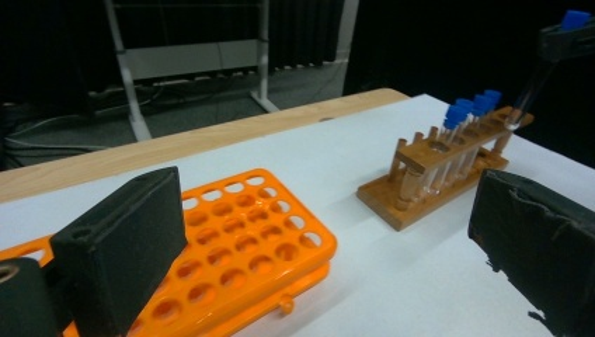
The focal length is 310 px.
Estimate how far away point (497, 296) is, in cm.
27.2
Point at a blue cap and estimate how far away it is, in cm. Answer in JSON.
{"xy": [576, 18], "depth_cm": 26.6}
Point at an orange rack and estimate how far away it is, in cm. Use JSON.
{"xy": [257, 254], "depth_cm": 22.8}
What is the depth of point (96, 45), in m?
1.779
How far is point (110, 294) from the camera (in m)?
0.061
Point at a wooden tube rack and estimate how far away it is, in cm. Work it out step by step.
Location: (393, 194)
Opposite edges: (367, 204), (503, 122)
Apparent span = sqrt((503 - 367)^2 + (204 - 122)^2) = 159 px
True span ≈ 19.6 cm
Depth = focal length * true span / apparent span = 310 * 19.6 / 159 = 38.2 cm
